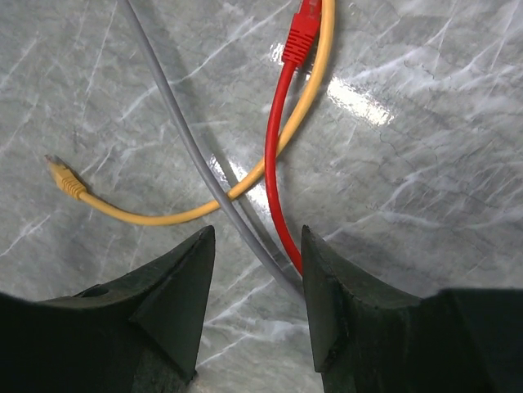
Relative to the gripper, the yellow plug at [66, 180] is on the left.
Looking at the red plug at [306, 20], you'd find the gripper off to the left in this shot.
depth from camera, the yellow plug at [66, 180] vs the red plug at [306, 20]: farther
